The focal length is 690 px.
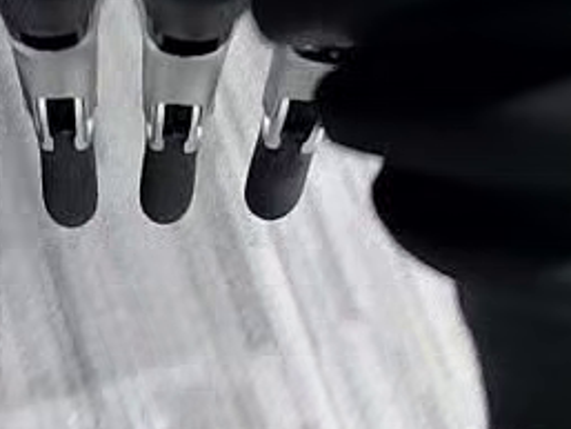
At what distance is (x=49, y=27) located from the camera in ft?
0.408

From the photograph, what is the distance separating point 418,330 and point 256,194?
60.0cm

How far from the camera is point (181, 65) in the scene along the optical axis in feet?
0.419

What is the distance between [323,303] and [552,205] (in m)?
0.652

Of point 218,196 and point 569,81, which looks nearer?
point 569,81

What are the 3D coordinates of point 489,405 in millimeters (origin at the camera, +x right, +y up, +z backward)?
(26, -24, -91)

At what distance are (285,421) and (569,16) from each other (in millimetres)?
613

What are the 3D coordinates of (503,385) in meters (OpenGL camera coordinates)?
(0.025, -0.020, -0.084)

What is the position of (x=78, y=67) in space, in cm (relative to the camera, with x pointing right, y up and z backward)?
(-4.0, 2.8, -13.9)

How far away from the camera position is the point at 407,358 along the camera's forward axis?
0.716 metres

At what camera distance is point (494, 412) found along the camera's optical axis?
90 mm

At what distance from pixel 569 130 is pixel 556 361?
0.084 feet

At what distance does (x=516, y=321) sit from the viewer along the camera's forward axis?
0.235 feet

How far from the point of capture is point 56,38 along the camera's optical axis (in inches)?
5.14

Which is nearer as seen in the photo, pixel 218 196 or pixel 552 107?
pixel 552 107

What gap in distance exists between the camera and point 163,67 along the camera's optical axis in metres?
0.130

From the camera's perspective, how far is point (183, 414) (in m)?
0.602

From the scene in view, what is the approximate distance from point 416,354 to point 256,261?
18.6cm

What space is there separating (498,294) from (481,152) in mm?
14

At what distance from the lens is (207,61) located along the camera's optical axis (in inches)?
5.11
